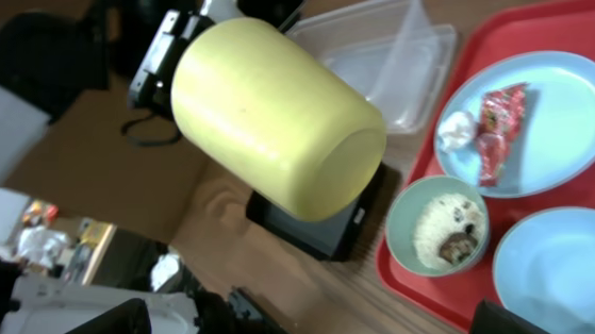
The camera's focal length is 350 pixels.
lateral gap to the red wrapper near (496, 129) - right: 222 mm
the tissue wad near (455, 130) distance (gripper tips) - 388 mm
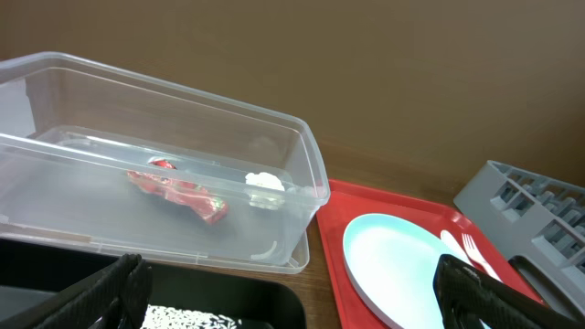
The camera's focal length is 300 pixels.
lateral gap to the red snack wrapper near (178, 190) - left: 89 mm
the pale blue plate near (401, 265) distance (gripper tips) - 322 mm
